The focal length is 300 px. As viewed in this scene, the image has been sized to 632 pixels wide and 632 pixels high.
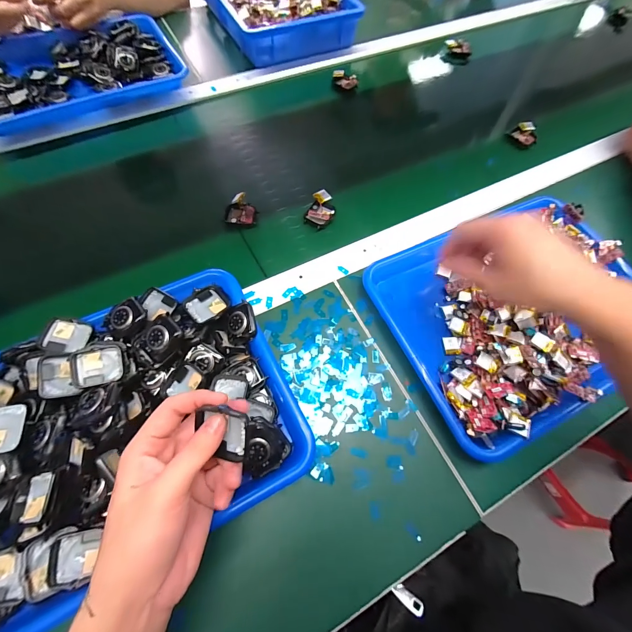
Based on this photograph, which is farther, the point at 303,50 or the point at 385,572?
the point at 303,50

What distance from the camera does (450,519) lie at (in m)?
0.298

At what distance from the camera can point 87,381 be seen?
29.2 centimetres

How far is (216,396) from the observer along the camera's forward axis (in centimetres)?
23.0

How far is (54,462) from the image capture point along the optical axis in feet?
0.869

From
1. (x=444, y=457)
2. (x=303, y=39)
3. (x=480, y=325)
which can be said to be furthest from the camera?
(x=303, y=39)

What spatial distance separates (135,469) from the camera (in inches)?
8.28

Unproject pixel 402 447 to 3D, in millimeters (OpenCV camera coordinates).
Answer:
(92, 139, 324)

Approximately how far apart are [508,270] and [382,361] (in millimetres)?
163

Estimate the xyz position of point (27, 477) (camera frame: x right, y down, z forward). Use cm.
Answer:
(-25.1, 14.0, 26.5)

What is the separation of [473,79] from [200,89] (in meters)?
0.990

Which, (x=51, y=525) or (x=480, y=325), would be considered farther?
(x=480, y=325)

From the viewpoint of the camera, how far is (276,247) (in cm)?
42.3

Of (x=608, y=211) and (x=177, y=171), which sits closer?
(x=608, y=211)

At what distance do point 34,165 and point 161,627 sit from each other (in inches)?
38.08

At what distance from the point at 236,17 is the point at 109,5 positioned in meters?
0.218

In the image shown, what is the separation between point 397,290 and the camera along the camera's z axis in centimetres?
40.2

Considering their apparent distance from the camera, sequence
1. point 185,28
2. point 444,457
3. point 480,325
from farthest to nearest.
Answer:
point 185,28, point 480,325, point 444,457

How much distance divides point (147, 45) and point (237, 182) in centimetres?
31.8

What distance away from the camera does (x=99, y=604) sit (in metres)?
0.172

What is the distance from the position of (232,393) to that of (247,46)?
0.623m

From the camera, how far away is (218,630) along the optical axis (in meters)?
0.259

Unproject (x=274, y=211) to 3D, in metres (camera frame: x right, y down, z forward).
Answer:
(-0.061, -0.154, 0.450)
